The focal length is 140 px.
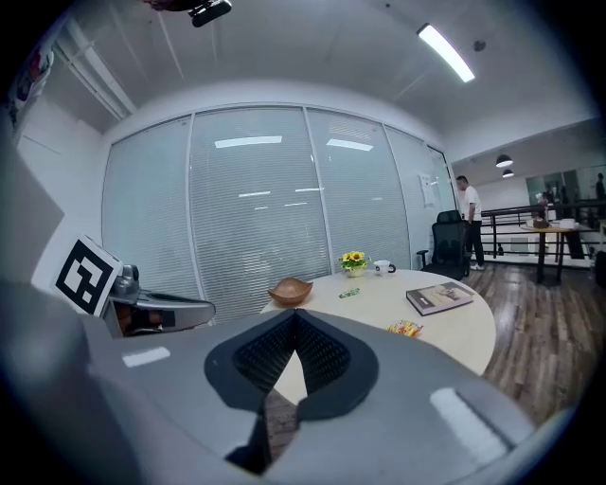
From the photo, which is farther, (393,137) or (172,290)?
(393,137)

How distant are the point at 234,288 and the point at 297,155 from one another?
1.234 meters

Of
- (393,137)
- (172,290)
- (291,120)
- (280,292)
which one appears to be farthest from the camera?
(393,137)

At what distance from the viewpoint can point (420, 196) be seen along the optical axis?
61.90 inches

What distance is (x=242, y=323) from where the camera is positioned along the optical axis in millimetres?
76

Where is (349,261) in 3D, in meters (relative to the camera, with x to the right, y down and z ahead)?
(0.320, 0.146, 0.921)

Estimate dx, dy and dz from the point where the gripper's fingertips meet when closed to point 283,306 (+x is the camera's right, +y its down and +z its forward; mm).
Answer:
(-85, 284, 576)

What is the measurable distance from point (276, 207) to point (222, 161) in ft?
1.984

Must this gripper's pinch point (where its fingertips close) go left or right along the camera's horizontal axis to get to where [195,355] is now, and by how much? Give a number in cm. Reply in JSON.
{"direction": "left", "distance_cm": 3.5}

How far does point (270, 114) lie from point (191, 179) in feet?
3.093

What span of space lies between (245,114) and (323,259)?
1.537m

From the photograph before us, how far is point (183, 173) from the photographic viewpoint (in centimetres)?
90.5

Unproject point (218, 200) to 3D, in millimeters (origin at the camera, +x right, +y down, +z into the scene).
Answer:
(-650, -309, 1001)

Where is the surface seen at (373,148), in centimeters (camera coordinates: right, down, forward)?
(81.6, -104.6, 136.6)

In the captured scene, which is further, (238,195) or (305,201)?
(305,201)

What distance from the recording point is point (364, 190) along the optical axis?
130.8 cm

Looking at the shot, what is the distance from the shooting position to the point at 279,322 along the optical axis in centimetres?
8.6

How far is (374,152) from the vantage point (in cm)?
136.5

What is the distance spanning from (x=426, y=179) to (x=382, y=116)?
1.101m

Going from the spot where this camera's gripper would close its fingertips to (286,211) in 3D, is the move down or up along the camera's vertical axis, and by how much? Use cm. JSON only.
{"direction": "up", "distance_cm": 28.1}

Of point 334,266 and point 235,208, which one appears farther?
point 334,266

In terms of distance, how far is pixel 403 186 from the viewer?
1.471m

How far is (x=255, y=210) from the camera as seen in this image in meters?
1.075

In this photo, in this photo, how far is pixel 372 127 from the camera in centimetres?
138.5

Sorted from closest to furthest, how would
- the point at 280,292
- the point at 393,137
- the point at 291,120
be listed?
the point at 280,292 < the point at 291,120 < the point at 393,137

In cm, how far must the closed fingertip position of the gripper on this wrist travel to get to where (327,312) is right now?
53.7

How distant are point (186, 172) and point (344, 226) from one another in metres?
1.423
